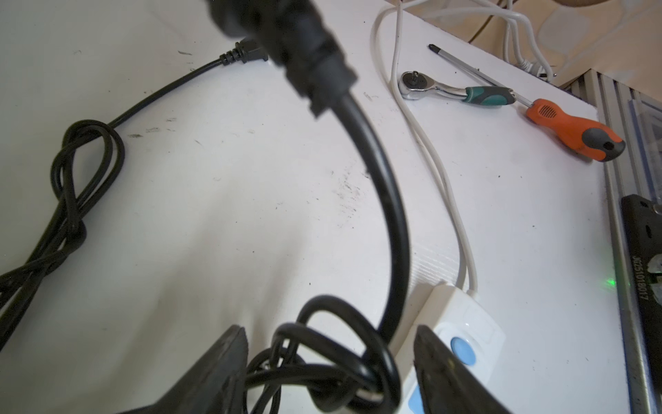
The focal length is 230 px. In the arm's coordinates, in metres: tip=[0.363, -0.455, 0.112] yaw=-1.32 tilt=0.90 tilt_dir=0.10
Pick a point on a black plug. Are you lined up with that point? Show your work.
Black plug: at (249, 50)
Where the gripper would land, going straight down: (330, 336)
Offset right in the image ≈ -0.069 m
Offset up in the image ≈ 0.237 m
Image right, in the arm's axes = (cos(yaw), sin(yaw)) = (cos(-1.32), sin(-1.32)) = (0.248, -0.969)
Image up, in the arm's axes = (-sin(yaw), cos(yaw)) = (0.969, 0.248)
Move = offset right × image right + offset up × image up = -0.069 × (0.248, -0.969) + 0.237 × (0.969, 0.248) = (0.213, 0.126) m
New position = tip + move = (0.363, -0.455) + (0.213, 0.126) = (0.576, -0.329) m
Distance to move = √(0.213² + 0.126²) = 0.247 m
Lined up (within 0.02 m)? 0.247 ≥ 0.02, so no
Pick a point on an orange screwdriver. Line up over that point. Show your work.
Orange screwdriver: at (587, 137)
Where the gripper would land, going straight down: (330, 336)
Offset right in the image ≈ 0.318 m
Offset up in the image ≈ 0.184 m
Image right, in the arm's axes = (cos(yaw), sin(yaw)) = (cos(-1.32), sin(-1.32)) = (0.248, -0.969)
Image up, in the arm's axes = (-sin(yaw), cos(yaw)) = (0.969, 0.248)
Move = offset right × image right + offset up × image up = 0.318 × (0.248, -0.969) + 0.184 × (0.969, 0.248) = (0.257, -0.263) m
New position = tip + move = (0.363, -0.455) + (0.257, -0.263) = (0.620, -0.718) m
Distance to move = √(0.257² + (-0.263)²) = 0.368 m
Lined up before the move (within 0.02 m)? 0.368 ≥ 0.02, so no
